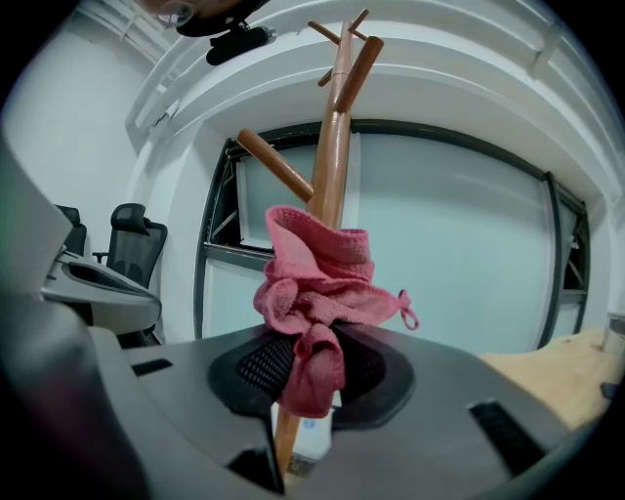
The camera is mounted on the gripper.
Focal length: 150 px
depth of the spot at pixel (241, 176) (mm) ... 976
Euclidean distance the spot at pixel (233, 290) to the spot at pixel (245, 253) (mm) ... 275
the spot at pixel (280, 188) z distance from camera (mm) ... 896
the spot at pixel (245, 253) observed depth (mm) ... 751
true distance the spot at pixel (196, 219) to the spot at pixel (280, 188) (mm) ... 588
